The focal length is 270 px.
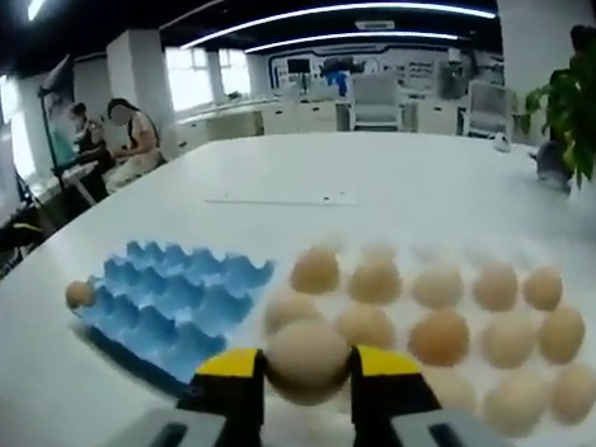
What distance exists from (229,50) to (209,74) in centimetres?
92.1

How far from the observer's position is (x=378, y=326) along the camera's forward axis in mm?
159

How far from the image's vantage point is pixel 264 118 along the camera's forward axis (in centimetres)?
262.7

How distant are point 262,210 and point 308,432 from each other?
0.356m

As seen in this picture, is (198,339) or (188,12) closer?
(198,339)

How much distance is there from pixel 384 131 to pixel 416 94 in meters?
0.761

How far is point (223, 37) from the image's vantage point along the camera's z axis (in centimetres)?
506.0

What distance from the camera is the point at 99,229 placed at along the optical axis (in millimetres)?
474

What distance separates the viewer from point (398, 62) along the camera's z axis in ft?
18.724

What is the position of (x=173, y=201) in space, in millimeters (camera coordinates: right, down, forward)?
(-274, -49, 542)

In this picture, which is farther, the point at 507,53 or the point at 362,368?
the point at 507,53

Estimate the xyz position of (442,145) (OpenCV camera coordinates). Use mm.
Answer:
(441, -242, 708)

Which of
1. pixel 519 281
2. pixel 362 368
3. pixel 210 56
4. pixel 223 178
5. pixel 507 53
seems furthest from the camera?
pixel 210 56

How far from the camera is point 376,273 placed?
0.197 m

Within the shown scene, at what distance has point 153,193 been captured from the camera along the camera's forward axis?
614mm

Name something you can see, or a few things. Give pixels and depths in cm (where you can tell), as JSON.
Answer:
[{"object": "blue egg tray", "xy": [172, 299], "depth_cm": 23.5}, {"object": "white tabletop", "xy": [318, 172], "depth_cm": 57.3}, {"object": "eggs", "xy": [441, 337], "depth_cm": 14.1}, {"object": "white tray", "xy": [545, 433]}]

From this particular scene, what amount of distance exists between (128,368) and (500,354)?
0.300 meters

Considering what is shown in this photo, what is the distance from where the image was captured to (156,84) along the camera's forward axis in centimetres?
352.5
